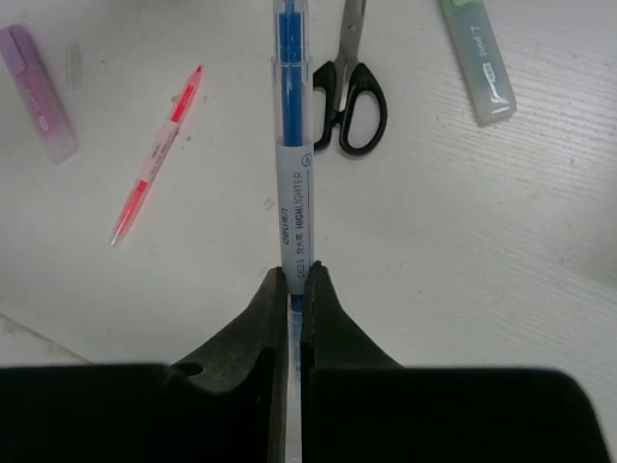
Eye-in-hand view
Sharing only one half of the picture, left or right, which half would mostly leave out the purple highlighter near 12,39?

right

Which side of the scissors is the midpoint between the scissors and the purple highlighter near 12,39, left or right?

left

Would a block dropped immediately to the image-left of the green highlighter near 482,67 crowd the space between the green highlighter near 482,67 and the scissors?

yes

